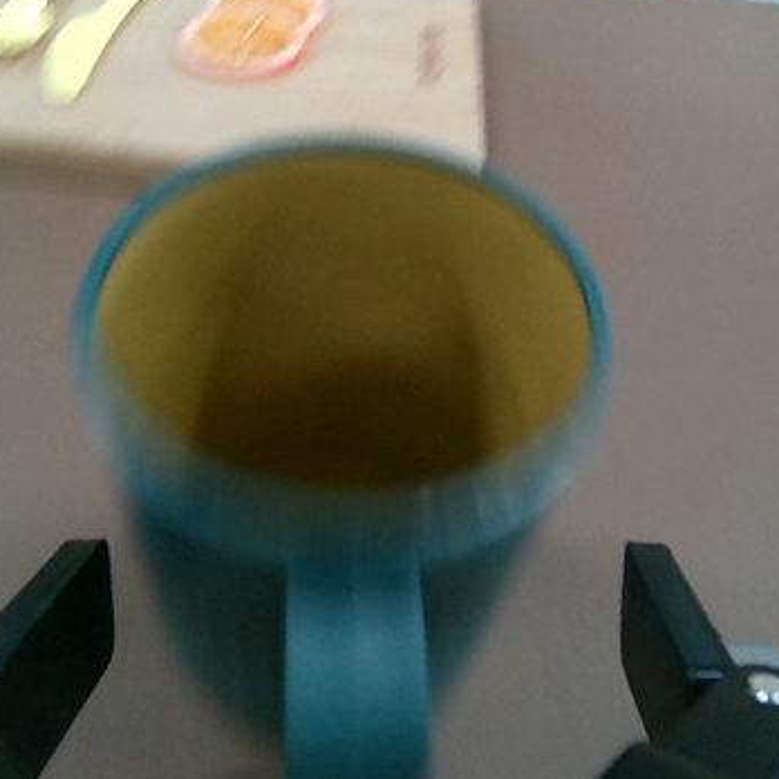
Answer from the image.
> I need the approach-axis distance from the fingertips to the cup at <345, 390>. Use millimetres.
roughly 25 millimetres
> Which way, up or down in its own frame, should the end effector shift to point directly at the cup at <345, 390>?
up
